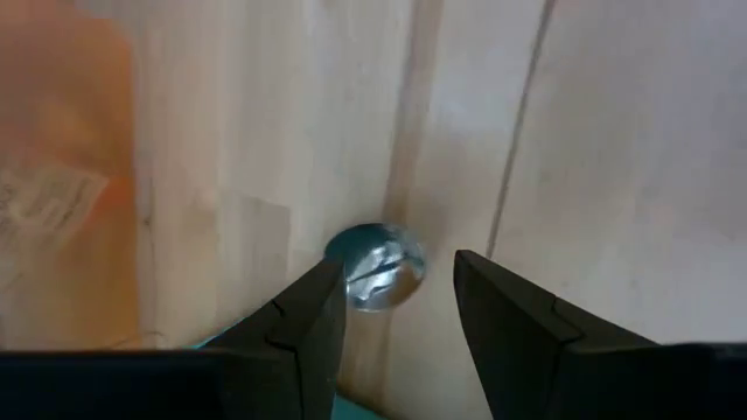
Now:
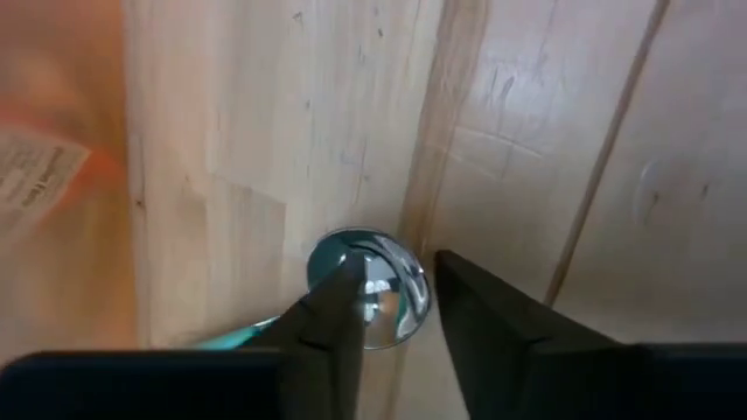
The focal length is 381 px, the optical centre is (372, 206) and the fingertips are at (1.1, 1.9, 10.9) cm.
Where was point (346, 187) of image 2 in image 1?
[340, 189]
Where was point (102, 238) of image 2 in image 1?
[113, 255]
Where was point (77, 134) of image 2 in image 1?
[97, 166]
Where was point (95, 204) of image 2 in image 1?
[109, 225]
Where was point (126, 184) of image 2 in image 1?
[134, 207]
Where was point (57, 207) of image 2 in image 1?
[80, 228]
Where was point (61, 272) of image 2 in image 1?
[80, 287]
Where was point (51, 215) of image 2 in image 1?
[75, 236]
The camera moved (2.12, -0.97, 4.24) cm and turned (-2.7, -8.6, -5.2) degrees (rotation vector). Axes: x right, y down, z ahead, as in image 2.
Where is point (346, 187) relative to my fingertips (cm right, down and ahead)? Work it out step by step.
Match in image 1: (340, 189)
Lens distortion: small
Corrected for the turn = (340, 189) rotated by (2.7, 8.6, 5.2) degrees = (400, 171)
Parallax in x = 400 - 346 = 54 px
Pixels from centre = 400 - 372 = 28 px
Depth = (focal length * move right - pixels from centre * move ahead) / parallax = (381 * 2.12 - 28 * 4.24) / 54 = (807.72 - 118.72) / 54 = 689 / 54 = 12.8 cm
Right of the camera = (x - centre x) * depth / focal length = (346 - 372) * 12.8 / 381 = -0.9 cm
Down from the camera = (y - centre y) * depth / focal length = (187 - 206) * 12.8 / 381 = -0.6 cm
Offset = (right, down, depth) - fingertips = (-0.9, -0.6, 12.8) - (1.1, 1.9, 10.9) = (-2.0, -2.5, 1.9) cm
Between the fingers? no
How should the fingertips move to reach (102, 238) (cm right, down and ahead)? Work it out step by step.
Match in image 1: (113, 255)
Lens distortion: small
Corrected for the turn = (113, 255) rotated by (2.7, 8.6, 5.2) degrees = (188, 214)
Parallax in x = 188 - 102 = 86 px
Pixels from centre = 188 - 372 = -184 px
Depth = (focal length * move right - pixels from centre * move ahead) / parallax = (381 * 2.12 - (-184) * 4.24) / 86 = (807.72 - (-780.16)) / 86 = 1587.88 / 86 = 18.5 cm
Right of the camera ~ -13.3 cm
Down from the camera ~ 1.6 cm
Offset = (right, down, depth) - fingertips = (-13.3, 1.6, 18.5) - (1.1, 1.9, 10.9) = (-14.4, -0.3, 7.6) cm
Between the fingers? no
